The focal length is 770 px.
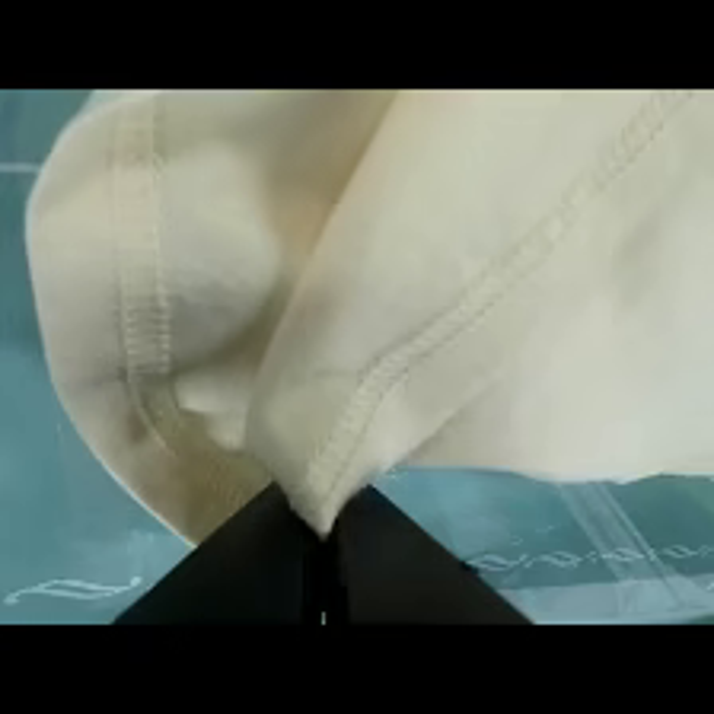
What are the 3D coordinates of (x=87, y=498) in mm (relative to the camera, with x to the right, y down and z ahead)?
(-56, 30, 174)

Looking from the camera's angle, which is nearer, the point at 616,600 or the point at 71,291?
the point at 71,291

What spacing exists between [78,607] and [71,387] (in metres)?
0.085

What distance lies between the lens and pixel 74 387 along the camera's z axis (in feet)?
0.472

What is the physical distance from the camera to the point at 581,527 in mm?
274

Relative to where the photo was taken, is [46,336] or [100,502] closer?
[46,336]

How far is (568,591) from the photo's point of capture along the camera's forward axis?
1.020 feet

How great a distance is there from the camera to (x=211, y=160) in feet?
0.411

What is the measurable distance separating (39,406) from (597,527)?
0.206m

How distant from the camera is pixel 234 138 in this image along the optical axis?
0.407 feet

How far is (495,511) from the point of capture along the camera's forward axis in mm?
244

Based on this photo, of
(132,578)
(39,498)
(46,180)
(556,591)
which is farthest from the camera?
(556,591)

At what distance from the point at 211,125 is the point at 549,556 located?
0.217m

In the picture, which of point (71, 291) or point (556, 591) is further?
point (556, 591)

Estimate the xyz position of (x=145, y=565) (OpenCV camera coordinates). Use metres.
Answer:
(-0.049, 0.051, 0.199)

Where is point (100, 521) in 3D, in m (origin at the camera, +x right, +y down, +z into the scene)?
(-0.055, 0.036, 0.181)

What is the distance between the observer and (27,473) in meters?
0.162

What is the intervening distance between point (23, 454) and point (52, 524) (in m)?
0.026

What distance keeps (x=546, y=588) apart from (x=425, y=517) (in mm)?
98

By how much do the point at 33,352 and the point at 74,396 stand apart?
0.011 m

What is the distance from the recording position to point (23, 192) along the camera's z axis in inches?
4.77

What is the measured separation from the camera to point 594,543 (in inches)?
11.27

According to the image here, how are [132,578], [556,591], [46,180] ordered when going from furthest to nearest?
[556,591] → [132,578] → [46,180]
